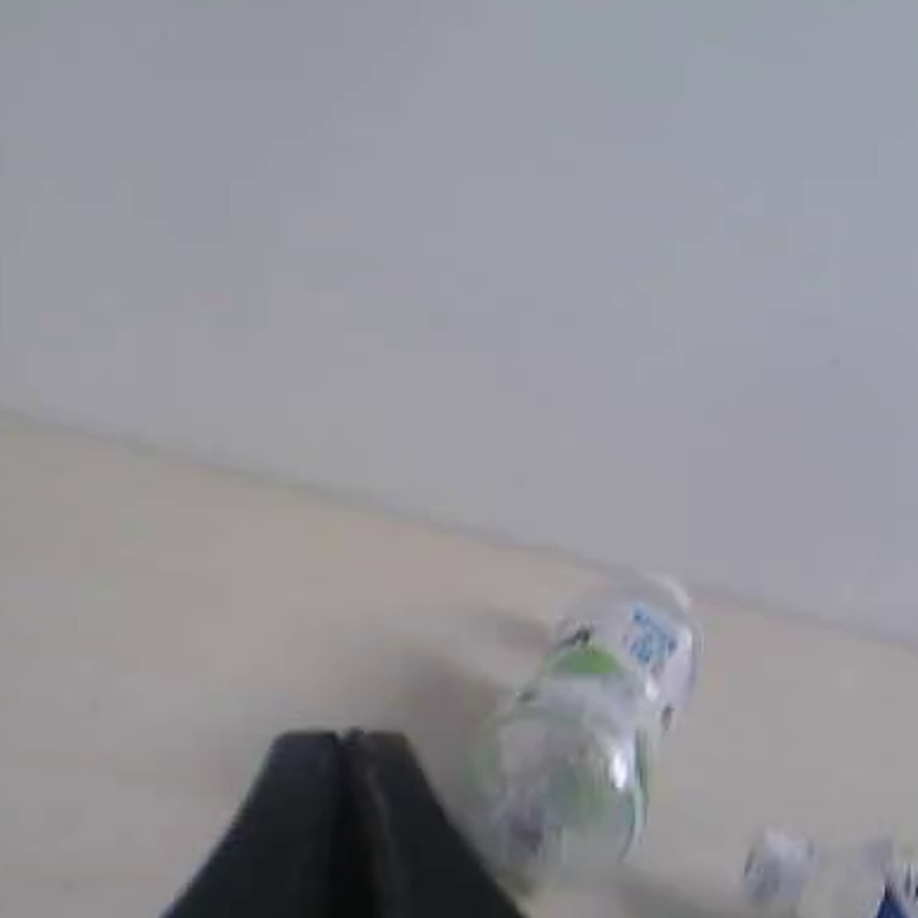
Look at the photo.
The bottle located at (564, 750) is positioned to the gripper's right.
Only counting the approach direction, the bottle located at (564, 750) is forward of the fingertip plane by 27.2 cm.
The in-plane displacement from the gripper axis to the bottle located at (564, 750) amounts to 8.1 cm to the right and 16.4 cm down.
